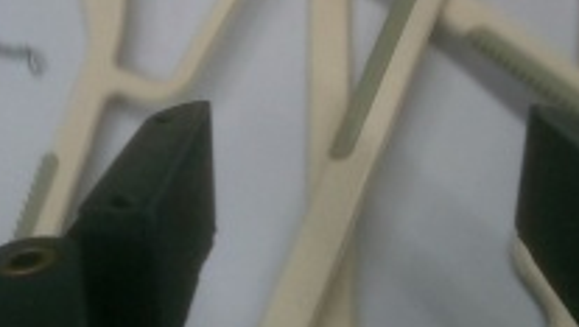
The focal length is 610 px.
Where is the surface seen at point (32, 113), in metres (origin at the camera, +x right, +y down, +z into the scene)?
(-0.077, -0.015, 0.184)

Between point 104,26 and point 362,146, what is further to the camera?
point 104,26

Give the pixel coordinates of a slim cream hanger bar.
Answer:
(379, 104)

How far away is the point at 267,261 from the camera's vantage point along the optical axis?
159mm

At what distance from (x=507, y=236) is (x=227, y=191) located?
0.241 feet

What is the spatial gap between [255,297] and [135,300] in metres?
0.087

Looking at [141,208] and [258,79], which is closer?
[141,208]

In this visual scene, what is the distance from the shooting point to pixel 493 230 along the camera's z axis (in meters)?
0.153

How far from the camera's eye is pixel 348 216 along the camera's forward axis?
15.7 centimetres

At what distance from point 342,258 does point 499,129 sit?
0.179ft

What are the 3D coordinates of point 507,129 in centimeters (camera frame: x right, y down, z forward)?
(5.9, -0.9, 16.1)

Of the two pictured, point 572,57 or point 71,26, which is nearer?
point 572,57

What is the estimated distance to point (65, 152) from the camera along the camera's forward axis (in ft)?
0.583

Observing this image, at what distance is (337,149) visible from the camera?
6.47 inches

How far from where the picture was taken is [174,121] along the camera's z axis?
95mm

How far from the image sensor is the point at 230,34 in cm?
18.4

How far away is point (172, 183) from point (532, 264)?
103mm

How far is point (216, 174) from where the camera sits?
169 millimetres
